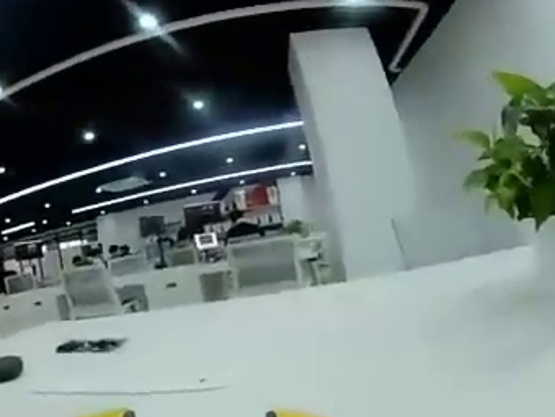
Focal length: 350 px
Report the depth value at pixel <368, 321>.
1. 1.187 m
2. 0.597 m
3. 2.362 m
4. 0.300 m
2.
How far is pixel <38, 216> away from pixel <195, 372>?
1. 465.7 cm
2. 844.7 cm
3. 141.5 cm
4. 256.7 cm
1.
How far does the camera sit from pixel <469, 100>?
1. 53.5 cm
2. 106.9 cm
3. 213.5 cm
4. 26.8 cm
3.
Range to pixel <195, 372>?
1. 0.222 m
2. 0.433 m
2.
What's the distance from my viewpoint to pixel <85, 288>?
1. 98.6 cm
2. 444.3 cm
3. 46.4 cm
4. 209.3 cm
4.
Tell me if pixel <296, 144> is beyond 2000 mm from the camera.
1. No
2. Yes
2.
